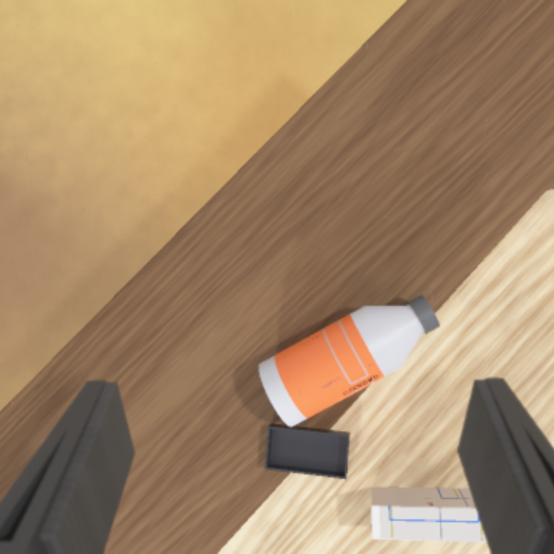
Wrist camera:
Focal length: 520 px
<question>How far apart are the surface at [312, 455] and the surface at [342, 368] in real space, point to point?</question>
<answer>10 cm</answer>
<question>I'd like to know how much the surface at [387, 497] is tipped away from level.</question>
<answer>90°</answer>
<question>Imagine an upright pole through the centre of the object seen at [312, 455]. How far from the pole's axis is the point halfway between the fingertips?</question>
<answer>10 cm</answer>
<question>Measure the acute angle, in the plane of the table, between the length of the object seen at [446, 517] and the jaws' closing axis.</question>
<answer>1°</answer>
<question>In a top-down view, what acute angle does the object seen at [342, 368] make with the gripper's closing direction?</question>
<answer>28°</answer>
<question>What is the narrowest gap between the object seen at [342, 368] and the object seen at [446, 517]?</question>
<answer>8 cm</answer>
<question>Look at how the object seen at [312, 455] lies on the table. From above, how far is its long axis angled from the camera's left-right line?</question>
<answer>5°</answer>
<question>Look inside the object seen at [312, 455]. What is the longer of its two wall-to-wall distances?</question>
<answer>7 cm</answer>
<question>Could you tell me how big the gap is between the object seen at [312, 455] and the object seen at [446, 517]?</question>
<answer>2 cm</answer>
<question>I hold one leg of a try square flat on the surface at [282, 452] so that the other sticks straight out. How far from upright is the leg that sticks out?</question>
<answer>0°</answer>
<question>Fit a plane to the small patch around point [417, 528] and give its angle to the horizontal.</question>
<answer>0°</answer>
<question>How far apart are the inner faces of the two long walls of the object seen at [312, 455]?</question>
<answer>3 cm</answer>
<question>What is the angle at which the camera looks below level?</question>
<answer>78°</answer>
